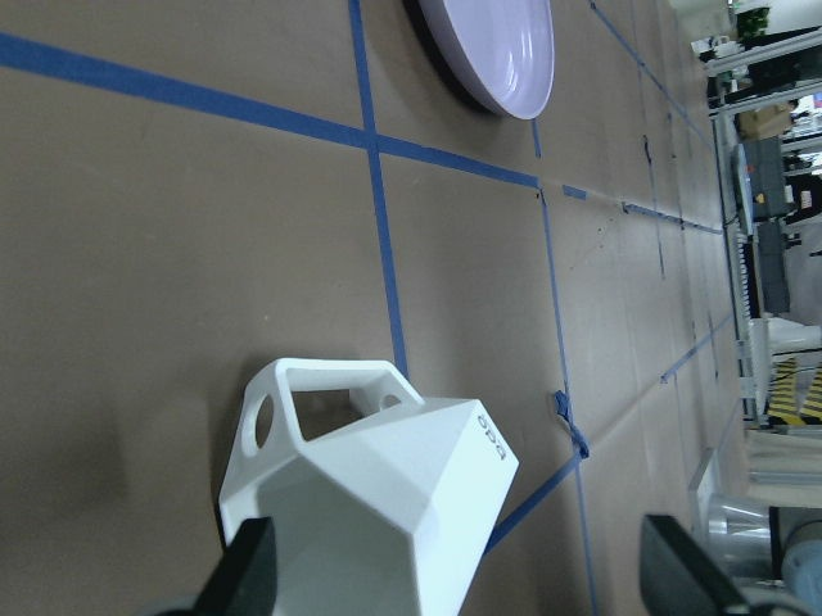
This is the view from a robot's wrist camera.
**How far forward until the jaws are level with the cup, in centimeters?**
Roughly 1.8 cm ahead of the tips.

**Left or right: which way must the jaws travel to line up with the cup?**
For the cup, it's left.

